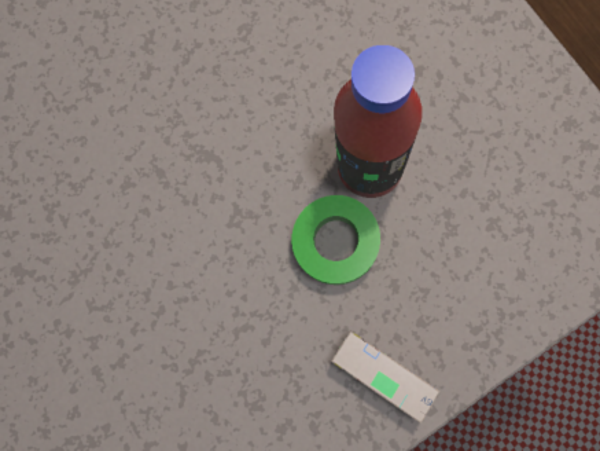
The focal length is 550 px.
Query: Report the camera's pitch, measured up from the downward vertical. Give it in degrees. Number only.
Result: 11
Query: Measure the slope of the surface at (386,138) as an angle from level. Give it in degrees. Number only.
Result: 69
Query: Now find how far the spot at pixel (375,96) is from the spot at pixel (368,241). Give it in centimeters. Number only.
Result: 14.9
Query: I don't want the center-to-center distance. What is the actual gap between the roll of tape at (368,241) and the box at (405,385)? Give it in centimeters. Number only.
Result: 3.2
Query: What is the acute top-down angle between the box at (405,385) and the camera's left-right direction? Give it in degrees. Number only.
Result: 34
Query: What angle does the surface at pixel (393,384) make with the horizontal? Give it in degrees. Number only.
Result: 0
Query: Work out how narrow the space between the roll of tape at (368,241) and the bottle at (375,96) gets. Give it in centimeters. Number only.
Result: 0.7
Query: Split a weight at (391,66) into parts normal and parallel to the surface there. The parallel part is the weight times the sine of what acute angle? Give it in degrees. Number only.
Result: 0
